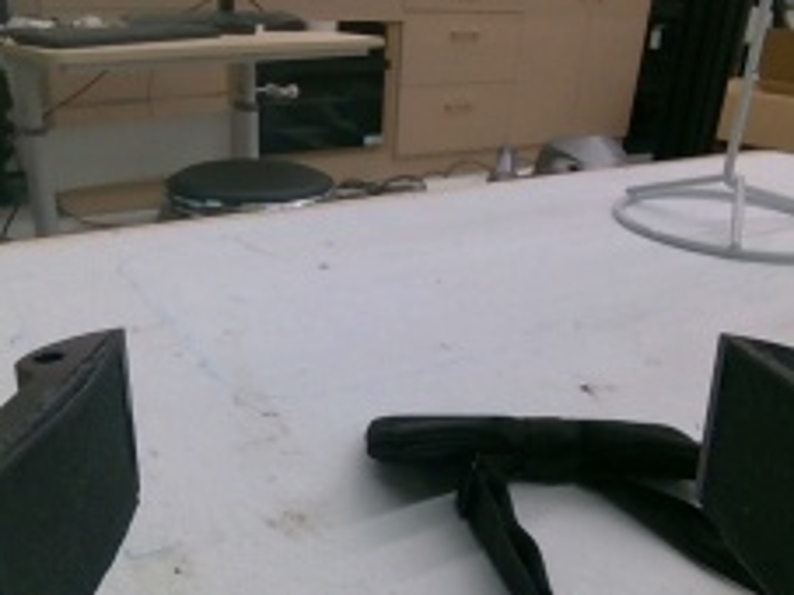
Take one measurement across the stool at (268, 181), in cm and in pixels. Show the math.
Actual size ~ 29.2 cm
Endpoints: (169, 192), (326, 176)
Apparent size = sqrt((326 - 169)**2 + (192 - 176)**2) = 158 px
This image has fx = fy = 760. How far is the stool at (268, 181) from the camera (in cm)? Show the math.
Depth = focal length * actual size / apparent size = 760 * 29.2 / 158 = 140.5 cm
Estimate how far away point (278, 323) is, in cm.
32.0
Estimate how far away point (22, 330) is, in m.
0.306
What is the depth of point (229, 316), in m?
0.323
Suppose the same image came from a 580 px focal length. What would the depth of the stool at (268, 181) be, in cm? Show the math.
Depth = focal length * actual size / apparent size = 580 * 29.2 / 158 = 107.2 cm
